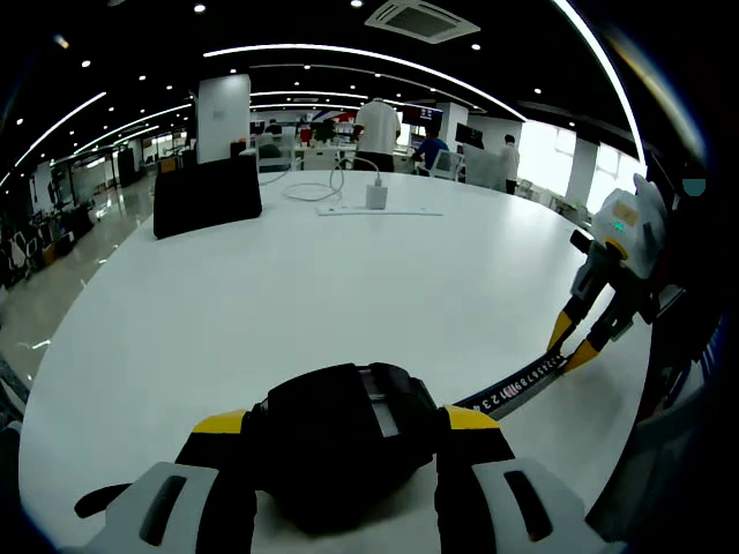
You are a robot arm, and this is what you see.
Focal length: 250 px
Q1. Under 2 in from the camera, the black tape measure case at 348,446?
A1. No

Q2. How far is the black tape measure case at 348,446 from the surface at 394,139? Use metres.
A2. ~3.40 m

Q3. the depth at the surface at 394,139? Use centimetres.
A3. ~273 cm

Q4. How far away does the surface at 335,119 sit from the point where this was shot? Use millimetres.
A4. ~5309 mm

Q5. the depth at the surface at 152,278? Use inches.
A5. ~10 in

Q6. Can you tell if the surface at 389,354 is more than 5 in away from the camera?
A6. Yes

